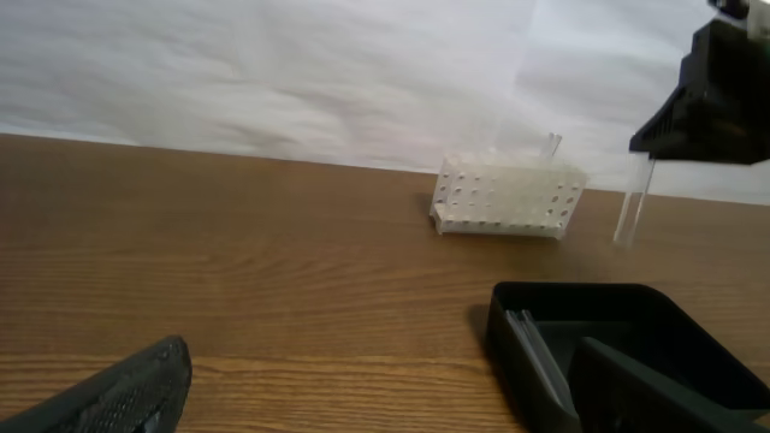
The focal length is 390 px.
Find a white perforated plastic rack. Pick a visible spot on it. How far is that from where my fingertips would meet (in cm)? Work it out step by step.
Where the fingertips would meet: pixel (377, 361), depth ≈ 9.6 cm
White perforated plastic rack: pixel (503, 194), depth ≈ 48.5 cm
Forward = object depth - fingertip depth = 48.5 - 9.6 = 38.9 cm
Right of the fingertips ≈ 15.8 cm
Down from the fingertips ≈ -6.5 cm
Straight-line distance = √(forward² + right² + down²) = √(38.9² + 15.8² + (-6.5)²) = 42.5 cm
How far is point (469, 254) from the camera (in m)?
0.471
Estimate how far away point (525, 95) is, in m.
0.618
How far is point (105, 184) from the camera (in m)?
0.488
